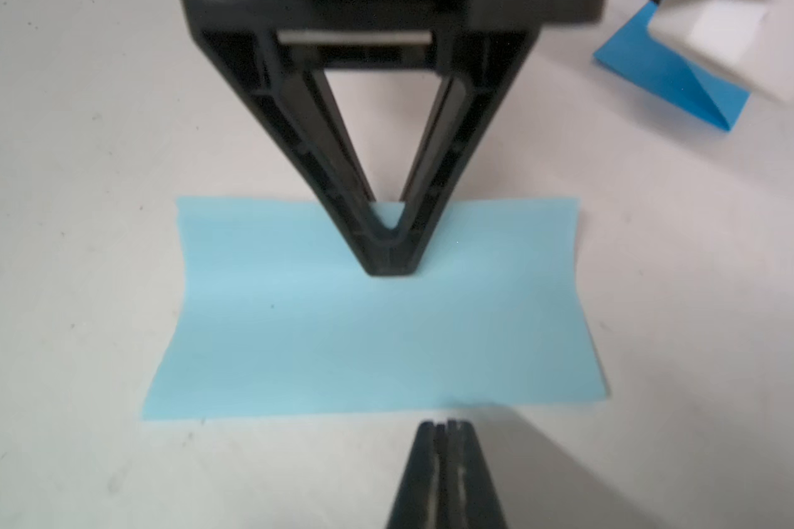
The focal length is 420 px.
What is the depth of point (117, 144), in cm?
15.8
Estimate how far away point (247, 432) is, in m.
0.108
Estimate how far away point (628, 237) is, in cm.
14.5
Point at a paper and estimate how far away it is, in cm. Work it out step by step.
Pixel: (297, 335)
Endpoints: (183, 308), (577, 298)
Size in the image = √((577 − 183)² + (308 − 298)²) = 394 px
Physical size ≈ 11.9 cm
Depth = focal length × physical size ÷ size in the image = 420 × 11.9 ÷ 394 = 12.7 cm
